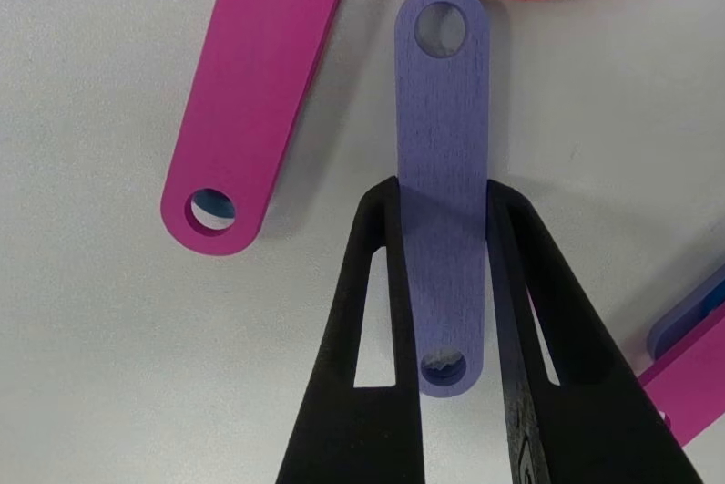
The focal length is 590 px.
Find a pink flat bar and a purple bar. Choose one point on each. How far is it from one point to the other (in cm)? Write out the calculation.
Pink flat bar: pixel (261, 65), depth ≈ 10.6 cm
Purple bar: pixel (441, 174), depth ≈ 11.3 cm
Gap across the image ≈ 3.8 cm
Depth gap = 11.3 - 10.6 = 0.7 cm
Total distance = √(gap across the image² + depth gap²) = √(3.8² + 0.7²) = 3.9 cm
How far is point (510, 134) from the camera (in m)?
0.12
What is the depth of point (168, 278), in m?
0.13
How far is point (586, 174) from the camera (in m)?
0.12
